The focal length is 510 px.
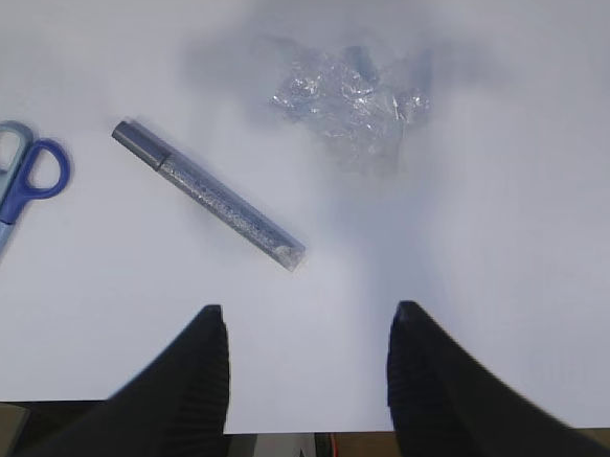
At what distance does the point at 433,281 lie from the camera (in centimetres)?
31.3

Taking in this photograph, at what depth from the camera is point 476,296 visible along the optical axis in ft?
1.031

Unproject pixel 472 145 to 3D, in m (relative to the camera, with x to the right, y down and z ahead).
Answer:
(0.097, -0.048, 0.297)

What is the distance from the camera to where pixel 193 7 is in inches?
11.35

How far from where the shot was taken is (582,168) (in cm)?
29.8

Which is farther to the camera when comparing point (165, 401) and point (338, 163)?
point (338, 163)

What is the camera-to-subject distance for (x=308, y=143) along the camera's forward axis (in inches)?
11.82

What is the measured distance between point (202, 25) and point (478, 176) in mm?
181

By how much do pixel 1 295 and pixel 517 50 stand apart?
340mm

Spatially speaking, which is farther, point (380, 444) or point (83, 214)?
point (380, 444)

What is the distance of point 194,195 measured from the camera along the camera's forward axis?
29.8 cm

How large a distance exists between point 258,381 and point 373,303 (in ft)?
0.287

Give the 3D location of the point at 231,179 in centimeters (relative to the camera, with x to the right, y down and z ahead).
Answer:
(-4.4, -2.9, 30.6)

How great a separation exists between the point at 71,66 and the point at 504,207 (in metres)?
0.265

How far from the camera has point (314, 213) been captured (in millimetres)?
308

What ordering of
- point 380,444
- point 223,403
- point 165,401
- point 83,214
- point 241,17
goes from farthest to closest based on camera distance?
point 380,444
point 83,214
point 241,17
point 223,403
point 165,401

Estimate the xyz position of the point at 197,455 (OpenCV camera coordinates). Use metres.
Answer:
(-0.019, 0.040, 0.093)

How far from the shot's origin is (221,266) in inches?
12.44

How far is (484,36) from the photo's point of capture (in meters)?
0.286

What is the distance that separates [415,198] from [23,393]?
0.908 feet

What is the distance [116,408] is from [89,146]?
0.850 ft

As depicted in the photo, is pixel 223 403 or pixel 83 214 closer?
pixel 223 403

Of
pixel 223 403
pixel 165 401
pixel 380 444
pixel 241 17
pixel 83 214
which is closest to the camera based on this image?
pixel 165 401
